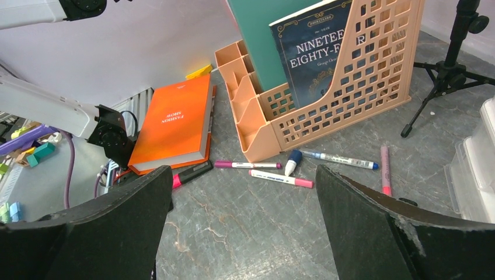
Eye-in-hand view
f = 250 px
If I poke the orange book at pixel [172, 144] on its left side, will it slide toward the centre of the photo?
yes

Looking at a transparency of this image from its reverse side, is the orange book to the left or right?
right

